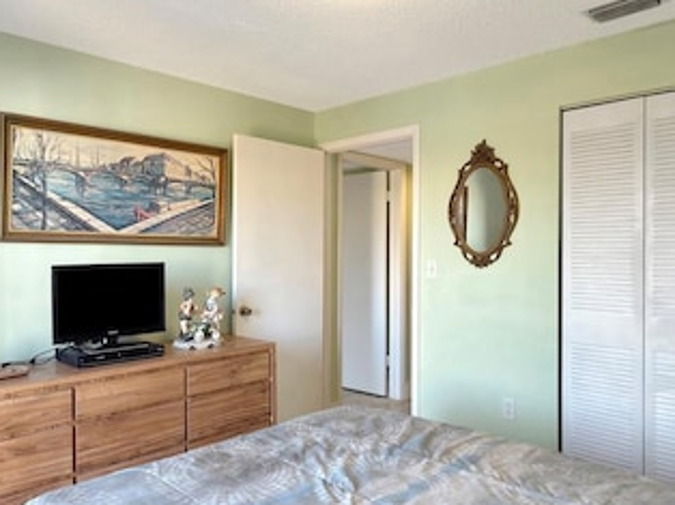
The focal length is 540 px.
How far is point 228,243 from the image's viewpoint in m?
3.58

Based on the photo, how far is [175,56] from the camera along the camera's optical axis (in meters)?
2.97

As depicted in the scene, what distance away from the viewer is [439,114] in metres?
3.53

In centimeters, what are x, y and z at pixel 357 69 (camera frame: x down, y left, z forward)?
(-111, -10, 330)

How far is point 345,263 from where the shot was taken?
17.2 feet

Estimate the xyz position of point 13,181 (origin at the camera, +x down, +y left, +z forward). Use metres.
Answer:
(-0.35, 1.63, 2.56)

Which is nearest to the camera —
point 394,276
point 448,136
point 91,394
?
point 91,394

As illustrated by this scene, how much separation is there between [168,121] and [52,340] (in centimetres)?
148

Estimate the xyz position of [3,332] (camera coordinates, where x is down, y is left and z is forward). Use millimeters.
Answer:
(398, 1678, 2536)

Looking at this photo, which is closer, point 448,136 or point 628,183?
point 628,183

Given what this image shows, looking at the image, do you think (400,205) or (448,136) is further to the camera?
(400,205)

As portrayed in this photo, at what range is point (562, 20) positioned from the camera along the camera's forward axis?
2.67m

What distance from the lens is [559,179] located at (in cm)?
305

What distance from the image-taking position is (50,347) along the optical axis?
8.84 feet

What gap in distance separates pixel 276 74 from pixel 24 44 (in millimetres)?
1400

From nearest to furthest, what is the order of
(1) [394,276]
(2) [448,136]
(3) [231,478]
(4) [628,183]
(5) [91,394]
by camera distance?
(3) [231,478], (5) [91,394], (4) [628,183], (2) [448,136], (1) [394,276]

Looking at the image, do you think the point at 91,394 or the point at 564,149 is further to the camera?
the point at 564,149

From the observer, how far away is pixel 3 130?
8.30ft

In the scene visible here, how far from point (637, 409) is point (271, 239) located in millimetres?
2341

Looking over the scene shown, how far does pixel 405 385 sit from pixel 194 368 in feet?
8.82

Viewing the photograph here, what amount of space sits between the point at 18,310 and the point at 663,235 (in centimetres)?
321

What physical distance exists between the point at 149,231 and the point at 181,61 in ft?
3.31

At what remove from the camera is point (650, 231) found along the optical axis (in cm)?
276
